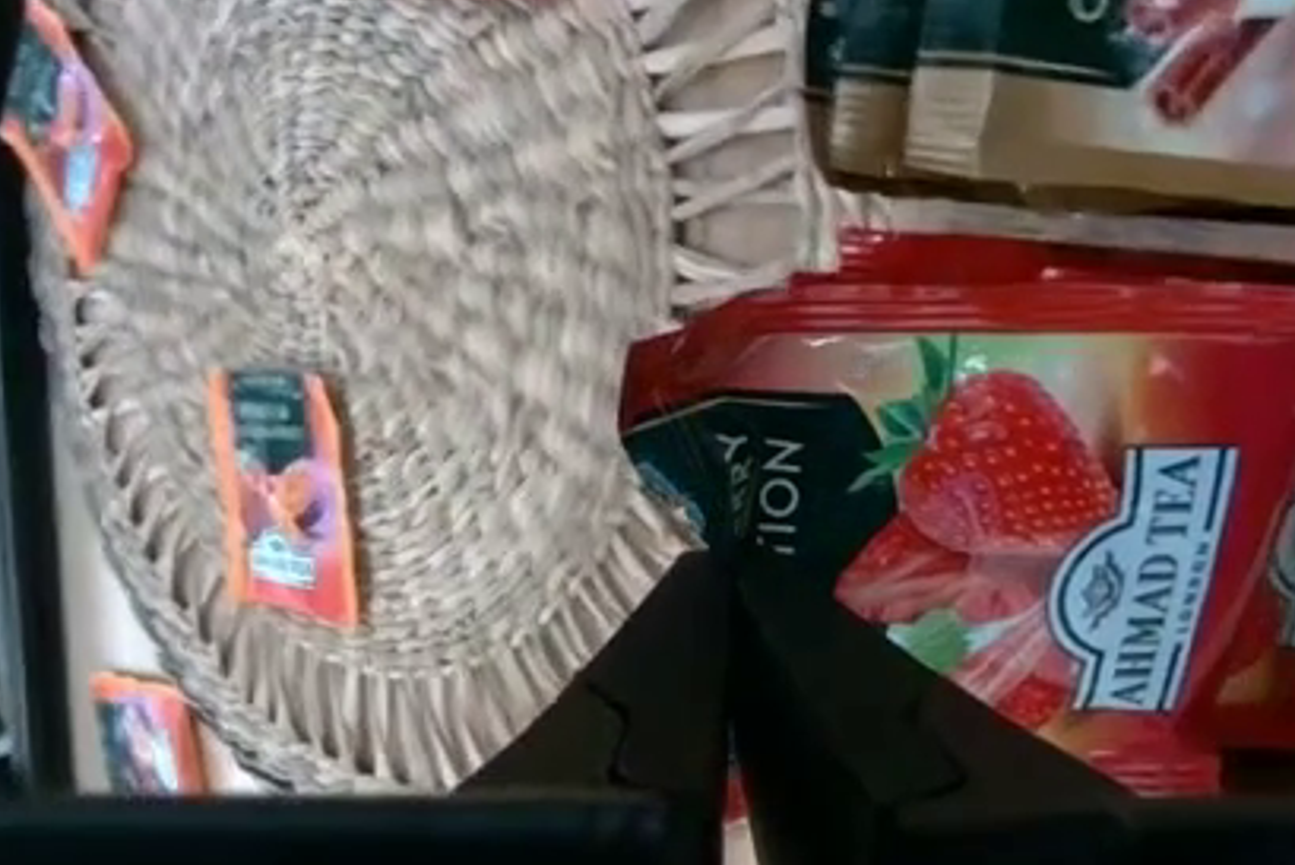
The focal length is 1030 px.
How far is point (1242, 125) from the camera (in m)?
0.11
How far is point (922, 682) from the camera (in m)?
0.07
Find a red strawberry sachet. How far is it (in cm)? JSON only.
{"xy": [1008, 448], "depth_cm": 10.5}
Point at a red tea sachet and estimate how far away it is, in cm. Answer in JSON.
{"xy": [277, 442], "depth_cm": 31.1}
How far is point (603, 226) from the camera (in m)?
0.23
